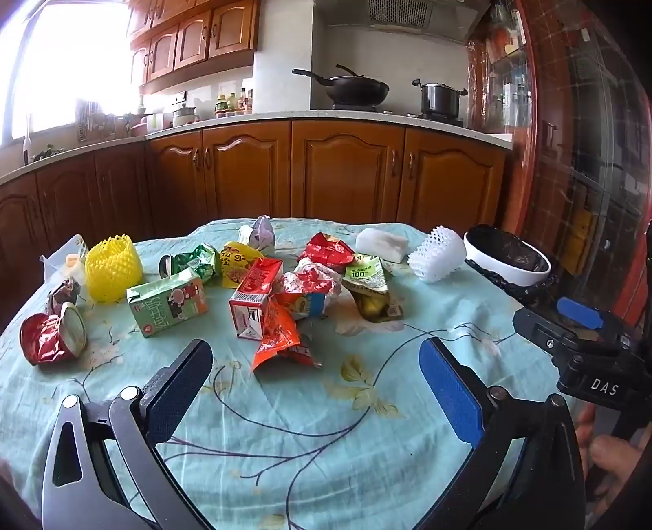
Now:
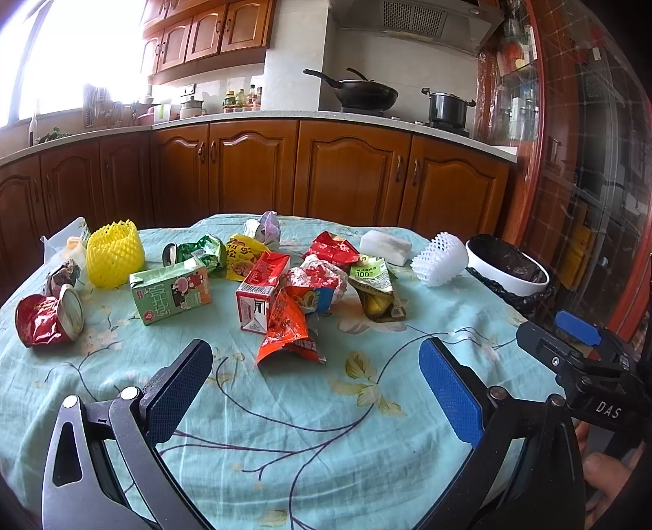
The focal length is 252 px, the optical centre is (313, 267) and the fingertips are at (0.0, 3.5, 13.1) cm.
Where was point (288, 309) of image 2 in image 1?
[279, 316]
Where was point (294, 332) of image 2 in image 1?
[287, 339]
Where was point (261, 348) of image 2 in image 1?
[256, 356]
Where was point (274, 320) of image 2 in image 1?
[267, 327]
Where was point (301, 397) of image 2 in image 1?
[297, 403]
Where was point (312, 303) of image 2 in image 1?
[304, 308]
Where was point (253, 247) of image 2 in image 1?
[247, 254]
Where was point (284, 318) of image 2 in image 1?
[277, 325]
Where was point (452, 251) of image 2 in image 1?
[449, 245]
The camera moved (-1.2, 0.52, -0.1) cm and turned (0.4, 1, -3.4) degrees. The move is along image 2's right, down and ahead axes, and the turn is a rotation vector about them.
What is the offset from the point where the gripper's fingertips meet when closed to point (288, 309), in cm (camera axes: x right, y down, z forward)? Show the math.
Same point in image 1: (279, 316)
Lens distortion: small
Without the rotation = (279, 316) rotated by (-0.4, -1, 3.4) degrees = (272, 316)
Parallax in x = 272 - 288 = -16 px
Pixels from centre = 272 - 313 = -41 px
Depth = (focal length * move right - pixels from centre * move ahead) / parallax = (252 * (-1.2) - (-41) * (-0.1)) / (-16) = (-302.4 - 4.1) / (-16) = -306.5 / (-16) = 19.2 cm
Right of the camera = (x - centre x) * depth / focal length = (288 - 313) * 19.2 / 252 = -1.9 cm
Down from the camera = (y - centre y) * depth / focal length = (309 - 267) * 19.2 / 252 = 3.2 cm
From the fingertips = (right, down, depth) - fingertips = (-1.9, 3.2, 19.2) - (0.0, 3.5, 13.1) = (-1.9, -0.3, 6.1) cm
Would closing now pinch that exact spot? no
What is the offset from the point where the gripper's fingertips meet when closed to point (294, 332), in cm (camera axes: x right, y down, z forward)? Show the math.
Same point in image 1: (287, 339)
Lens distortion: small
Without the rotation = (287, 339) rotated by (-0.4, -1, 3.4) degrees = (278, 339)
Parallax in x = 278 - 294 = -16 px
Pixels from centre = 278 - 313 = -35 px
Depth = (focal length * move right - pixels from centre * move ahead) / parallax = (252 * (-1.2) - (-35) * (-0.1)) / (-16) = (-302.4 - 3.5) / (-16) = -305.9 / (-16) = 19.1 cm
Right of the camera = (x - centre x) * depth / focal length = (294 - 313) * 19.1 / 252 = -1.4 cm
Down from the camera = (y - centre y) * depth / focal length = (332 - 267) * 19.1 / 252 = 4.9 cm
From the fingertips = (right, down, depth) - fingertips = (-1.4, 4.9, 19.1) - (0.0, 3.5, 13.1) = (-1.4, 1.4, 6.0) cm
Would closing now pinch that exact spot? no
